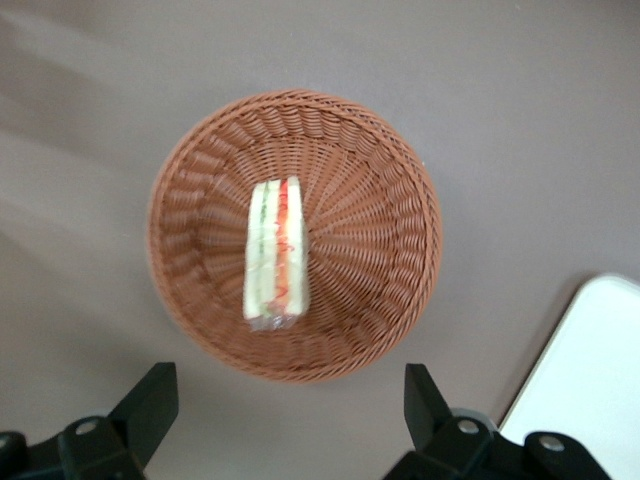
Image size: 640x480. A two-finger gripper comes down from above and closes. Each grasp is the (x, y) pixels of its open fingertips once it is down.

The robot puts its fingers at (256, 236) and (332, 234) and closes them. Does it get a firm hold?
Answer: No

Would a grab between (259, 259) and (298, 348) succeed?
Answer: No

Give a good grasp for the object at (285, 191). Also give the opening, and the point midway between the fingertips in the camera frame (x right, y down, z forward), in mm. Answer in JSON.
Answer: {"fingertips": [[236, 252], [313, 245]], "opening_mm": 71, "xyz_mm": [-44, 3, 354]}

